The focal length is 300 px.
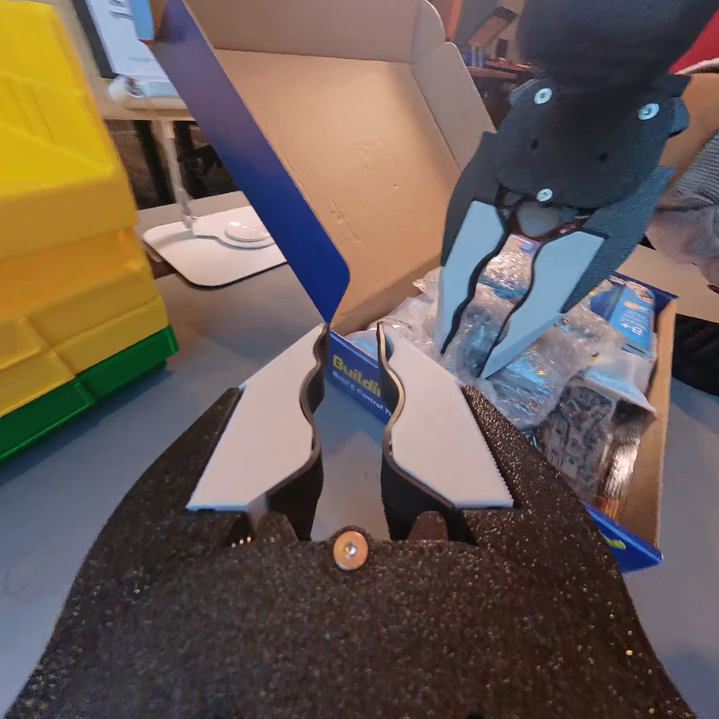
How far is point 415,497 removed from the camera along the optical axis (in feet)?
0.229

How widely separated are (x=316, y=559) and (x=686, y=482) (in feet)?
1.108

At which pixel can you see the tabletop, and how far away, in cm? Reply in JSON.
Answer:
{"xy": [97, 447], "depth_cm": 20.7}

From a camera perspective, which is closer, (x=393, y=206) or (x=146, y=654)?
(x=146, y=654)

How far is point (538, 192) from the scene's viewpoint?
155mm

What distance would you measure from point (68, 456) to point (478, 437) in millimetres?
260

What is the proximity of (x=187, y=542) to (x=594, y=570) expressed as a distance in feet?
0.243

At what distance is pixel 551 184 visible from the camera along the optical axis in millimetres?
152

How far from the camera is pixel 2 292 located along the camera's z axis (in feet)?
0.449

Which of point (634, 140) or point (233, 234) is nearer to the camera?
point (634, 140)

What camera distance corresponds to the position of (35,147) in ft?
0.570

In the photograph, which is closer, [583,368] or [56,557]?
[56,557]

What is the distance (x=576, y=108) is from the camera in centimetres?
14.0

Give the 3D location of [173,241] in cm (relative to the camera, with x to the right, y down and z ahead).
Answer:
(-24.0, -15.2, 38.8)

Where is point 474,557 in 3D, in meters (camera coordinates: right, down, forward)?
(0.020, 0.034, 0.051)

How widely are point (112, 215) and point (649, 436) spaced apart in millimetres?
354

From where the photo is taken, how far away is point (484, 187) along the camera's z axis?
0.561 feet

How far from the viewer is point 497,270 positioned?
0.281 metres
